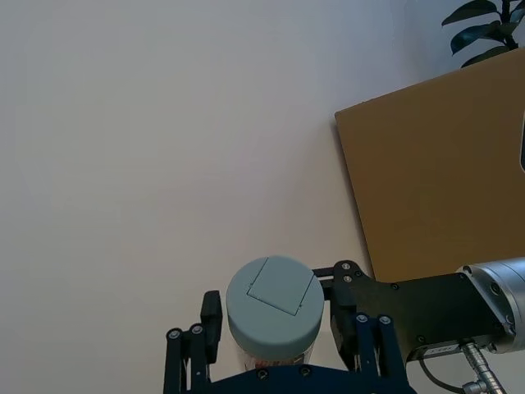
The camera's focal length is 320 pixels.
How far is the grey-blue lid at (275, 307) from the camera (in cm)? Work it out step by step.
Physical size ≈ 5.3 cm
Endpoints: (275, 256), (275, 359)
Apparent size = 359 - 256 = 103 px
Distance = focal length * physical size / apparent size = 320 * 5.3 / 103 = 16.5 cm
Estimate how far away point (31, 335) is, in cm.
37.5
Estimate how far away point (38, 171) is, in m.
0.40
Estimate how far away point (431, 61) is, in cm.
165.8
